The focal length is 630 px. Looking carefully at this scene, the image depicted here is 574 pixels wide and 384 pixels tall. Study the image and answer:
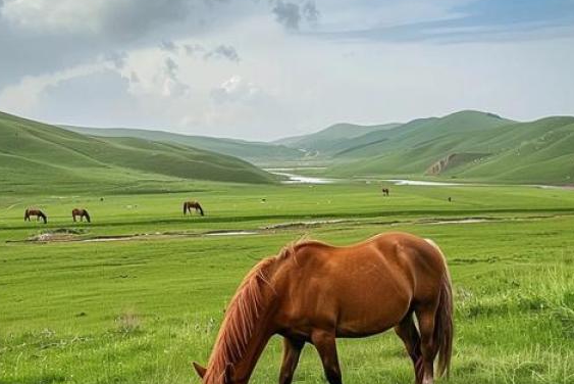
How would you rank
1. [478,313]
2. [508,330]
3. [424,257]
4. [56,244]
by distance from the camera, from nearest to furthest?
[424,257] < [508,330] < [478,313] < [56,244]

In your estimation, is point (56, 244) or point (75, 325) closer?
point (75, 325)

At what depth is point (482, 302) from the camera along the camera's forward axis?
13.1 m

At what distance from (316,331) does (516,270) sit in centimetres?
1978

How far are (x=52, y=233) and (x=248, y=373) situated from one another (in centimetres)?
4618

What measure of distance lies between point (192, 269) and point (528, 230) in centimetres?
2583

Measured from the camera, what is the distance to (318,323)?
7.02 metres

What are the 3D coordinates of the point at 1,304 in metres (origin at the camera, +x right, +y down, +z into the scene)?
(-10.26, 4.05, 22.66)

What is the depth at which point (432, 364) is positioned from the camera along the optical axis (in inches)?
309

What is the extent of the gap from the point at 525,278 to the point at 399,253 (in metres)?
11.4

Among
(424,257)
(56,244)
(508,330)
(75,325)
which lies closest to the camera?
(424,257)

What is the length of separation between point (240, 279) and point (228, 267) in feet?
15.4

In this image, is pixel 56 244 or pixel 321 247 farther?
pixel 56 244

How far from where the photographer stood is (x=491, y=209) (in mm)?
64607

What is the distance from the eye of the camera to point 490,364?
8.30 m

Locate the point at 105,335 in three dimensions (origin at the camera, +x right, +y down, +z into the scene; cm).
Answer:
(-404, 319, 1406)

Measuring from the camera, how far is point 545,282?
1395cm

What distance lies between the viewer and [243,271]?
30.2 m

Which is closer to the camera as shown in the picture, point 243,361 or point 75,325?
point 243,361

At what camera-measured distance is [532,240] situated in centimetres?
3949

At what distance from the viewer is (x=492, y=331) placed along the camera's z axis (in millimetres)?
10893

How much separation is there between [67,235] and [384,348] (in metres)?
42.7

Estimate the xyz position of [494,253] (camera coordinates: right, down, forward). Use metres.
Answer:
(10.96, 3.25, 33.51)
